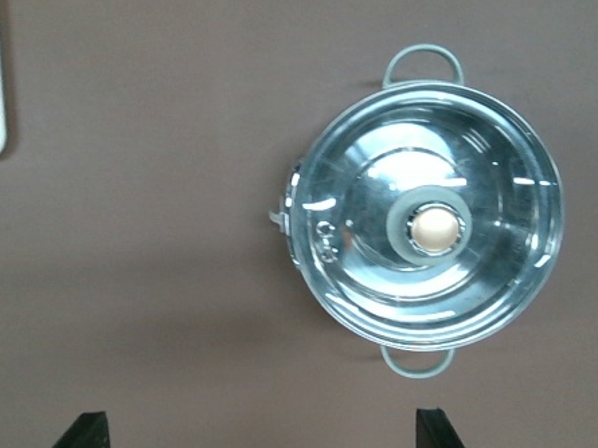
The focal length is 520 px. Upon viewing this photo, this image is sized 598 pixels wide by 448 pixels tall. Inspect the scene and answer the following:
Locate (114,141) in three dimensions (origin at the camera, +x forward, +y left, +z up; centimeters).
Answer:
(60.8, 21.5, 9.7)

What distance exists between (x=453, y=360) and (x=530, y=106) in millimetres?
302

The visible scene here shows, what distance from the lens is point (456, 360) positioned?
61.2 centimetres

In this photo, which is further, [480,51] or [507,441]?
[507,441]

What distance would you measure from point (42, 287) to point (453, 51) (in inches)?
21.97

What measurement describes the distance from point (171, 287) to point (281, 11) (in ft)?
1.13

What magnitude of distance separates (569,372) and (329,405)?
284 millimetres

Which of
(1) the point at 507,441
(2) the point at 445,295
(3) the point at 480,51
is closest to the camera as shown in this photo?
(2) the point at 445,295

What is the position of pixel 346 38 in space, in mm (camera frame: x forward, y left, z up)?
(577, -52, 206)

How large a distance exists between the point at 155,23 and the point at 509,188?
42.2 centimetres

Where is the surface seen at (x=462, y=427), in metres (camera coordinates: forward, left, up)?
(0.620, -0.197, -0.245)

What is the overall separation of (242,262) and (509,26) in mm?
397

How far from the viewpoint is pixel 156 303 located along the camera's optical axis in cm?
62.8

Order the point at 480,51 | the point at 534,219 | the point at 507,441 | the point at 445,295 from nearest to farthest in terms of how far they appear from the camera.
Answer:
the point at 534,219 < the point at 445,295 < the point at 480,51 < the point at 507,441

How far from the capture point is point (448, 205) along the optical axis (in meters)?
0.41

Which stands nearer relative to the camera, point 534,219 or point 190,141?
point 534,219

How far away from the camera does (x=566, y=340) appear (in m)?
0.60

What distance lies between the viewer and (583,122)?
1.870 feet

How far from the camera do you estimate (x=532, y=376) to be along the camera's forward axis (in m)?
0.61

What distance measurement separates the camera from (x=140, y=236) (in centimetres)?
62.0

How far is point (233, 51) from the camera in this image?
0.59 metres

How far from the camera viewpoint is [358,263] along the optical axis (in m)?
0.53

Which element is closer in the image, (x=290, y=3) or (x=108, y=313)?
(x=290, y=3)
